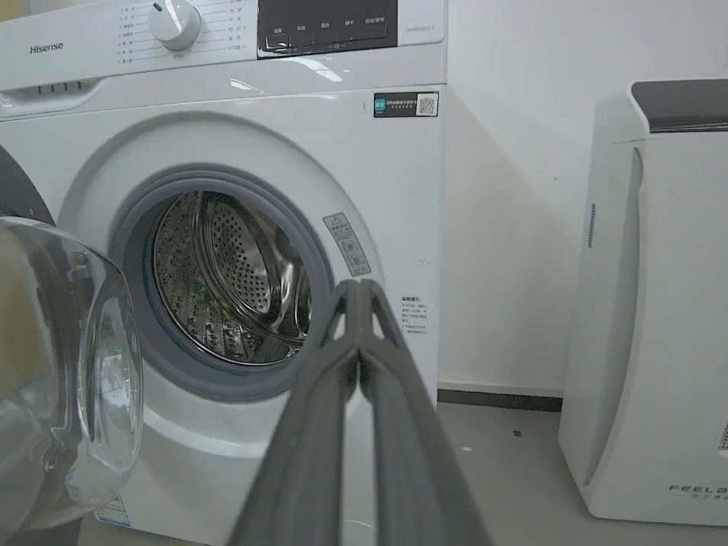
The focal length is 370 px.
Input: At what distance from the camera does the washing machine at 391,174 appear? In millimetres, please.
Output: ~404 mm
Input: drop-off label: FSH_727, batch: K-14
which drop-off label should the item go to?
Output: FSH_727
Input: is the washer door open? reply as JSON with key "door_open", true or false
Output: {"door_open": true}
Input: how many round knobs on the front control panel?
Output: one knob
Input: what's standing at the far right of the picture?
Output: It's a tall white appliance with a dark panel on top.
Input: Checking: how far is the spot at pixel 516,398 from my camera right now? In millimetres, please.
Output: ~1002 mm
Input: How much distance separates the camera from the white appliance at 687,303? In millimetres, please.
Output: ~537 mm
